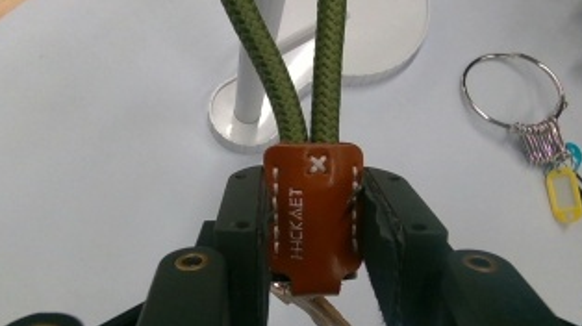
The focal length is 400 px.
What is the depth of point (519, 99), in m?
0.369
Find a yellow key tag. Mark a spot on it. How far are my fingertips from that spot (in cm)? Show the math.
Where the fingertips would meet: at (306, 190), depth ≈ 10.8 cm
Yellow key tag: at (560, 178), depth ≈ 33.9 cm
Ahead = object depth − fingertip depth = 33.9 − 10.8 = 23.1 cm
Right of the fingertips ≈ 22.6 cm
Down from the fingertips ≈ -2.0 cm
Distance = √(ahead² + right² + down²) = √(23.1² + 22.6² + (-2.0)²) = 32.4 cm
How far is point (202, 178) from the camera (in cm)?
29.8
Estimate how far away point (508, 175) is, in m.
0.347
